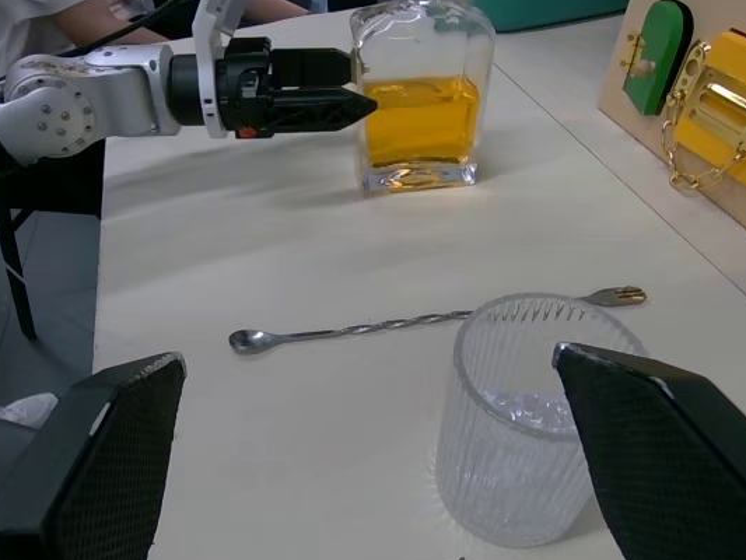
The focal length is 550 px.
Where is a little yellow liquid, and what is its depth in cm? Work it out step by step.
Pixel: (420, 129)
Opposite edges: (365, 135), (474, 130)
Size in pixels = sqrt((474 - 365)^2 + (135 - 130)^2) = 109 px
True size ≈ 8.0 cm
Depth = focal length * true size / size in pixels = 550 * 8.0 / 109 = 40.4 cm
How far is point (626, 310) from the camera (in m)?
0.33
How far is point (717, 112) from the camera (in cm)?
34.9
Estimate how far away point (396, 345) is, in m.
0.33
